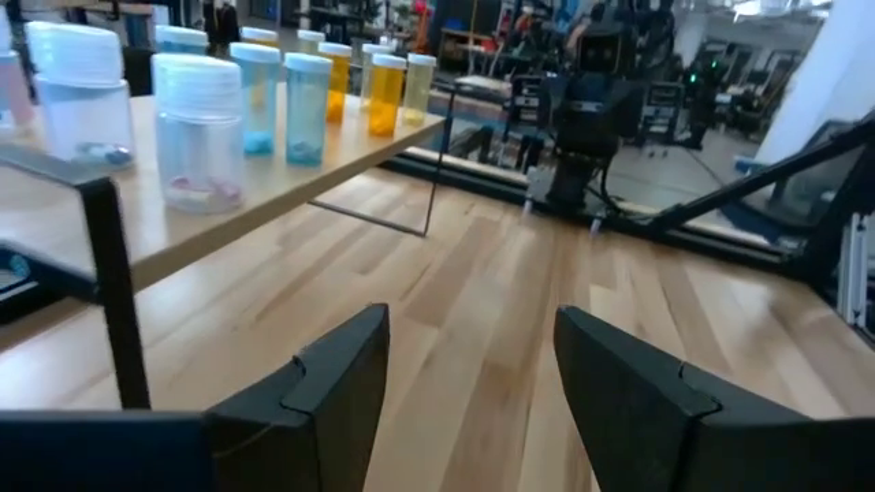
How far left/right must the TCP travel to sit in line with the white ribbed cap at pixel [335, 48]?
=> left: 9.5 cm
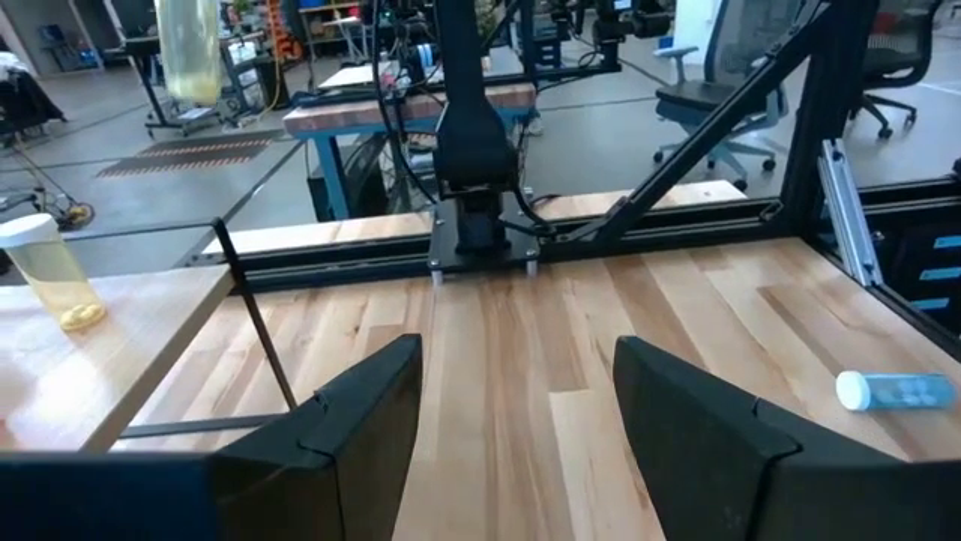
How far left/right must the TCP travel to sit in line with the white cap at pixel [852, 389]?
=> right: 24.9 cm
